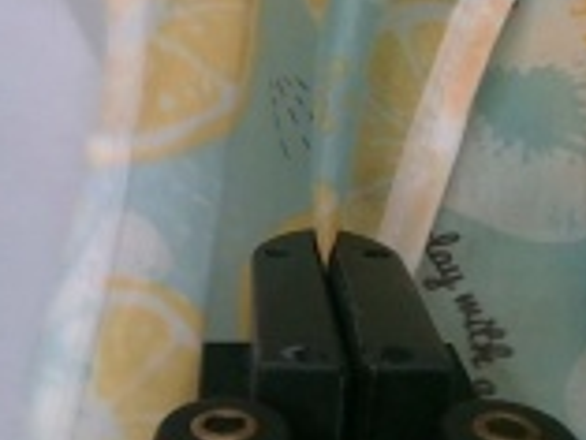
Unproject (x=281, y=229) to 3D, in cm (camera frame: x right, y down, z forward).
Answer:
(-0.2, 0.1, 11.8)

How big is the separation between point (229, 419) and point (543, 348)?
0.189ft

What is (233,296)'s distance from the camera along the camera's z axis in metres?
0.11

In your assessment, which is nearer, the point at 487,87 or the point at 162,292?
the point at 162,292

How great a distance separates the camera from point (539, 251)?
0.12 metres

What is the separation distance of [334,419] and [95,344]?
3.7 centimetres

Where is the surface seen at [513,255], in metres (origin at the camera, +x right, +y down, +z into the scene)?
(0.031, 0.005, 0.119)

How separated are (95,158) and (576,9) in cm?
8.6

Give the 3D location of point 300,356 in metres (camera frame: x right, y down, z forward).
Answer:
(0.001, 0.013, 0.079)

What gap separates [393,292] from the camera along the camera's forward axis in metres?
0.09

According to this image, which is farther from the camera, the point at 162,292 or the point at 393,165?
the point at 393,165

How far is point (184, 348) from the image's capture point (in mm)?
98

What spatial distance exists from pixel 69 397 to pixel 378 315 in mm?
40

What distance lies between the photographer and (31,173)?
121 mm

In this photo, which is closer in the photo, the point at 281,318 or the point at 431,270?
the point at 281,318

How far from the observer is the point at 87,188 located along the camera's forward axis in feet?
0.38

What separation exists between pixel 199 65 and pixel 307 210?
0.03 m

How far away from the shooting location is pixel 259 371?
7.7cm

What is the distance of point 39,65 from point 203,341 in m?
0.07

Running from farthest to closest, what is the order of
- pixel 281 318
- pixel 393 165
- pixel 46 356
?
pixel 393 165, pixel 46 356, pixel 281 318

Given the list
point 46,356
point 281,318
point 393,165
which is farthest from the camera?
point 393,165

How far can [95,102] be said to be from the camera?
0.13m

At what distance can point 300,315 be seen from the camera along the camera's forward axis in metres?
0.09
